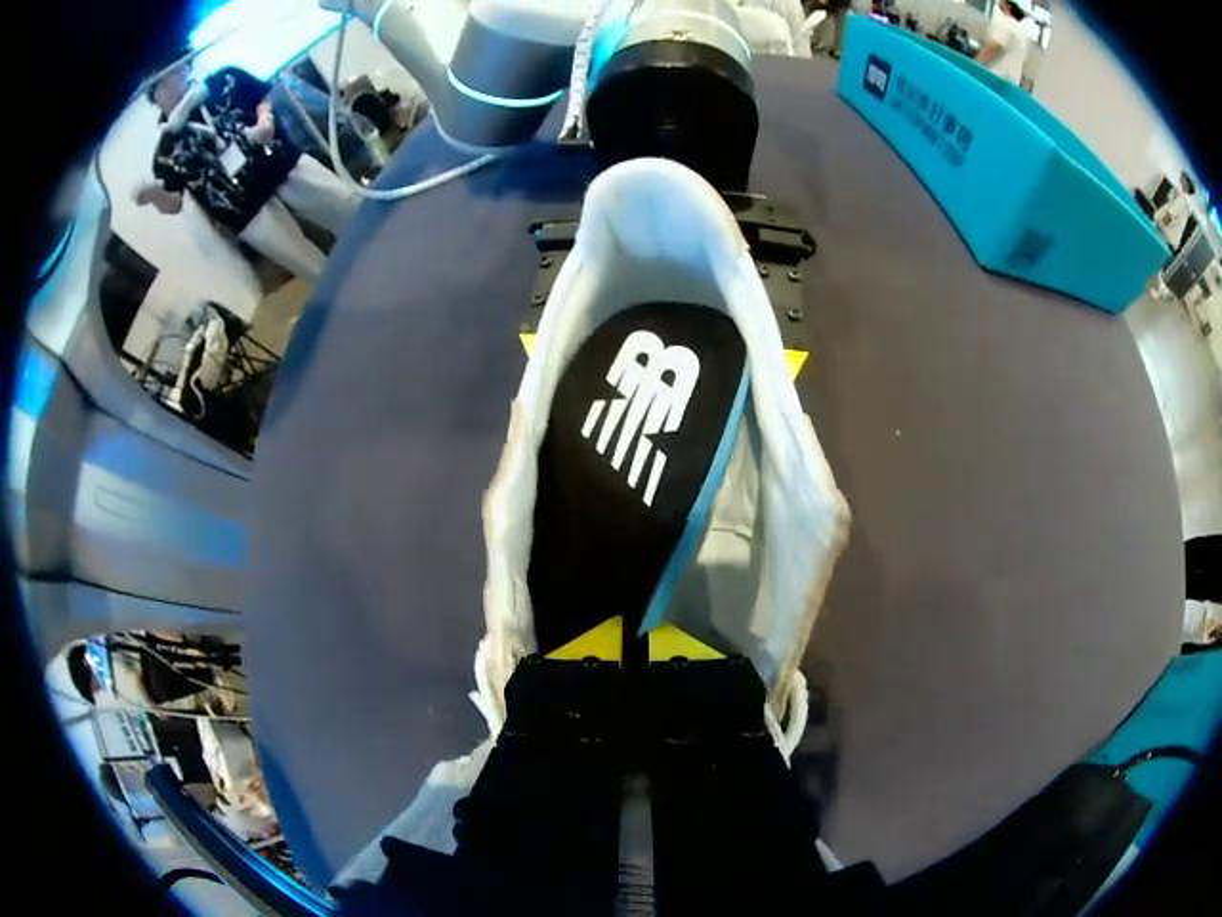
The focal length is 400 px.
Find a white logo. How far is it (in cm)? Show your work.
Location: (655, 377)
Endpoints: (598, 399), (677, 429)
Span in pixels = sqrt((677 - 598)^2 + (429 - 399)^2) = 85 px
Actual span ≈ 2.4 cm
Distance from the camera = focal length * actual span / span in pixels = 400 * 2.4 / 85 = 11.3 cm
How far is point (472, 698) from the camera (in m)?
0.165
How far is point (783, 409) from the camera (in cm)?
9.8
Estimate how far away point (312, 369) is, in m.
0.256
